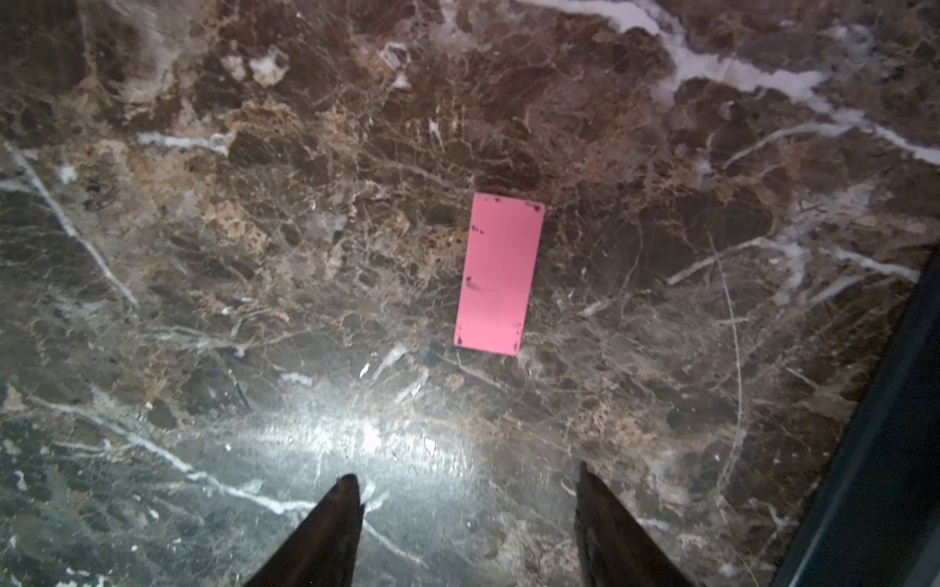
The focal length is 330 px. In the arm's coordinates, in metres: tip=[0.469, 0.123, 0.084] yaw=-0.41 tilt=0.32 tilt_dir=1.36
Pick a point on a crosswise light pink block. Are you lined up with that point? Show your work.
Crosswise light pink block: pixel (504, 218)
Spot straight below the gripper: (477, 388)
Offset right in the image ≈ 0.010 m
Offset up in the image ≈ 0.074 m
Image right, in the arm's axes = (cos(yaw), sin(yaw)) = (cos(-0.41), sin(-0.41)) = (0.917, -0.399)
Image up, in the arm's axes = (-sin(yaw), cos(yaw)) = (0.399, 0.917)
Move = offset right · image right + offset up · image up = 0.010 · (0.917, -0.399) + 0.074 · (0.399, 0.917) = (0.039, 0.064) m
Target = tip + move = (0.469, 0.123) + (0.039, 0.064) = (0.508, 0.187) m
Length of the move = √(0.039² + 0.064²) = 0.075 m
Lined up (within 0.02 m)? 0.075 ≥ 0.02, so no
